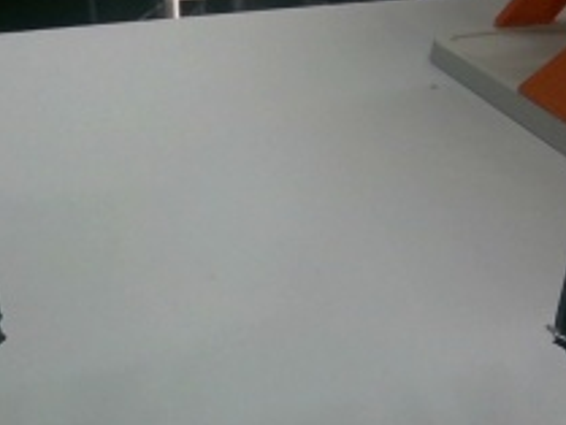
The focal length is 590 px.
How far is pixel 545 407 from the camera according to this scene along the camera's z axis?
159 mm

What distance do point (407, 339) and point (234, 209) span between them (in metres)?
0.081

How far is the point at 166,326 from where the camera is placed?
17.3 centimetres

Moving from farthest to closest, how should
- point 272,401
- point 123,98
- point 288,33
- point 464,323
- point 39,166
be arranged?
point 288,33 → point 123,98 → point 39,166 → point 464,323 → point 272,401

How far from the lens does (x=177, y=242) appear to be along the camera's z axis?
205mm

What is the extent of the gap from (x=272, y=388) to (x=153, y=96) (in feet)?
0.613

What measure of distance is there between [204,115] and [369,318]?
0.472ft

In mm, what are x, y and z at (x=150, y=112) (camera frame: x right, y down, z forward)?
(-65, -49, 283)

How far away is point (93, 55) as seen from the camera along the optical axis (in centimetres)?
34.0

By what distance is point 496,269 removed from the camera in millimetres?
203

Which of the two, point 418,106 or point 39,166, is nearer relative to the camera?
point 39,166

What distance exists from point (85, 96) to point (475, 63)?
0.664ft

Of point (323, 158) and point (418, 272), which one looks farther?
point (323, 158)

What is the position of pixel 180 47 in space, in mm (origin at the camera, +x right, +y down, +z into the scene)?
(-63, -101, 353)

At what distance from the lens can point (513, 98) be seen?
287 mm

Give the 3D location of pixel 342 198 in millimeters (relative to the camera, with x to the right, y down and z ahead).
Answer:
(22, -5, 231)

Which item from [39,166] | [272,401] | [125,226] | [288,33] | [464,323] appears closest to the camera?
[272,401]

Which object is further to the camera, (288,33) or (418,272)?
(288,33)

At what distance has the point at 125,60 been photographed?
0.333 metres

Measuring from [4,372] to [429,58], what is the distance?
0.286 meters

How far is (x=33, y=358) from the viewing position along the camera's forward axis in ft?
0.526

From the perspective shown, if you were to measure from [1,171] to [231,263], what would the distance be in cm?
11.3

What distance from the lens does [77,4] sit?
1728mm
